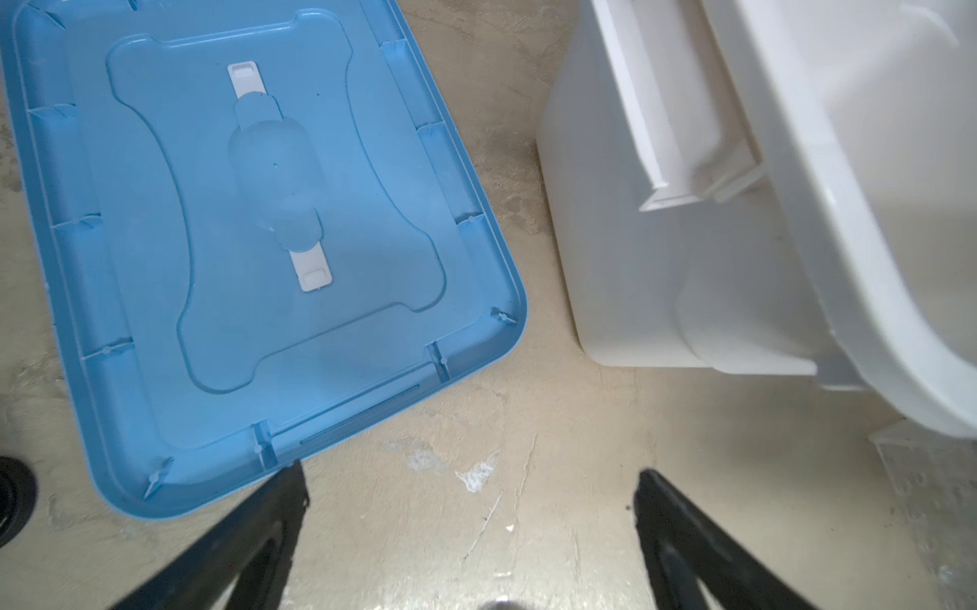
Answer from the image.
- Hit the blue lid seen at x=283, y=276 sideways toward the farthest side edge of the frame. Which way is that, right or left?
= right
- If the blue lid seen at x=283, y=276 were dragged vertically to the bottom of the photo, would the bottom-left quarter contain it?
= yes
- Suppose you stand behind the camera facing the same way. Which shoulder, left or right, is the white bin seen at x=799, y=111 closer to?
= right
